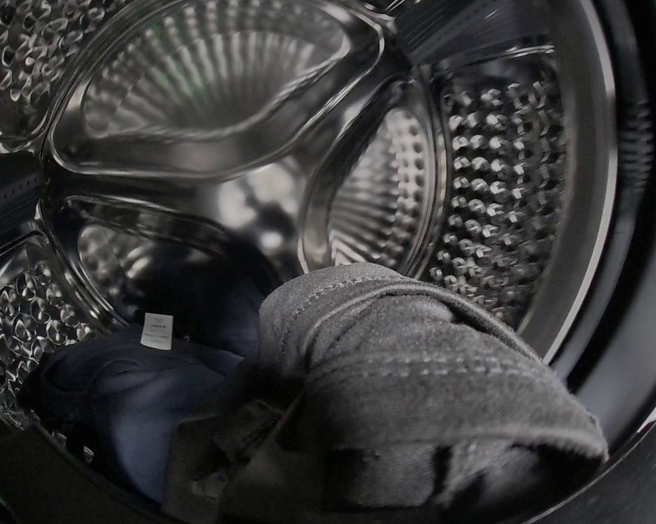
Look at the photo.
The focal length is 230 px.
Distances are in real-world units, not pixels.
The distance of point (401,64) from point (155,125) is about 28.8cm.
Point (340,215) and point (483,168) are 18.9cm apart.
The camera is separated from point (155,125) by 16.0cm.
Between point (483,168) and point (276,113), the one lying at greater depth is point (483,168).
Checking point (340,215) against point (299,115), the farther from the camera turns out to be point (340,215).
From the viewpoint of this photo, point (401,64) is 21.3cm away.
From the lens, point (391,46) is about 19.8cm away.
